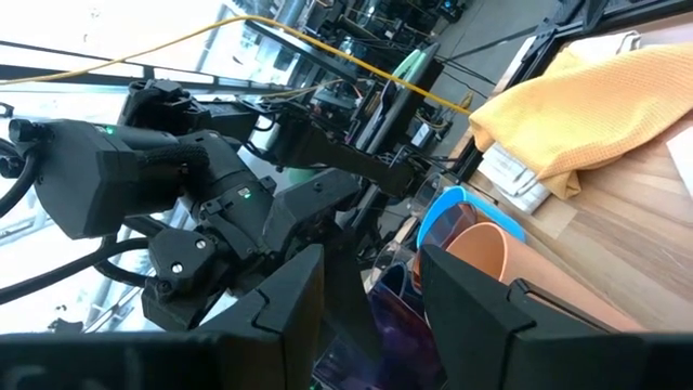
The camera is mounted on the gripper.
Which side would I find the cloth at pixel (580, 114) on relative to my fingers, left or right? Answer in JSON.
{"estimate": "right"}

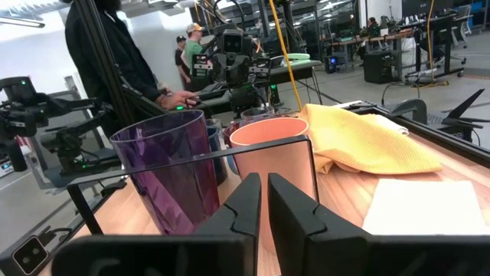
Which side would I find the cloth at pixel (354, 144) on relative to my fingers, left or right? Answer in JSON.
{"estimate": "right"}

